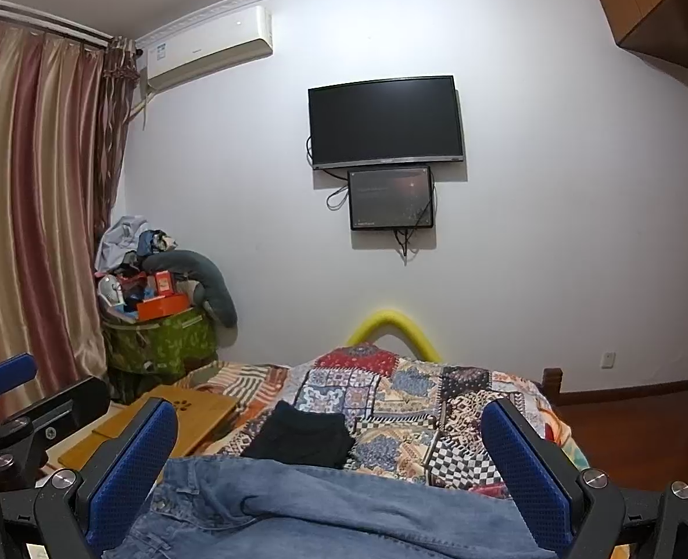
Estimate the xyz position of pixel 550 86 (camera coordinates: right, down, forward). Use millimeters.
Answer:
(1071, -1012, 1431)

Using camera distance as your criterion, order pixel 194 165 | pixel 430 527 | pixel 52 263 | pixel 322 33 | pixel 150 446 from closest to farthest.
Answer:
pixel 150 446 → pixel 430 527 → pixel 52 263 → pixel 322 33 → pixel 194 165

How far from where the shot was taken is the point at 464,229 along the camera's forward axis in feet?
5.46

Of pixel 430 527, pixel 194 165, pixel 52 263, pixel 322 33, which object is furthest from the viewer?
pixel 194 165

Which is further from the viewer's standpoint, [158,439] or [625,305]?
[625,305]

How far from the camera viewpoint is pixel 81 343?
4.986 ft

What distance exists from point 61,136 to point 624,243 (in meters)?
3.13

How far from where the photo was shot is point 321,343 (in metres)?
1.91

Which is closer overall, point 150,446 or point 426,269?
point 150,446

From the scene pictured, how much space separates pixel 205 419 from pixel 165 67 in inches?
79.76

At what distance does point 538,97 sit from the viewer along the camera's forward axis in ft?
4.79

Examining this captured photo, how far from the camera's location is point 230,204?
1.90 meters

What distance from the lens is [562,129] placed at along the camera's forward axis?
1459mm

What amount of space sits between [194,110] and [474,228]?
1734 millimetres

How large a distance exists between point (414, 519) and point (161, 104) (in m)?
2.47

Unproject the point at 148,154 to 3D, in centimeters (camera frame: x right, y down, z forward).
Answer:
(-125.4, -83.1, 197.4)

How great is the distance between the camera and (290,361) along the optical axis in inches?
77.51

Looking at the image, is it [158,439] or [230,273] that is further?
[230,273]

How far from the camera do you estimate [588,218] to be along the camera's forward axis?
1504mm

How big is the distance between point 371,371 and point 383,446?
373mm

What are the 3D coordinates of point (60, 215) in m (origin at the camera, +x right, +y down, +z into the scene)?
(-1.528, -0.380, 1.469)

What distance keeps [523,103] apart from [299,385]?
65.44 inches

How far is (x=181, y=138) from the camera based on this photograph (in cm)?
191.1
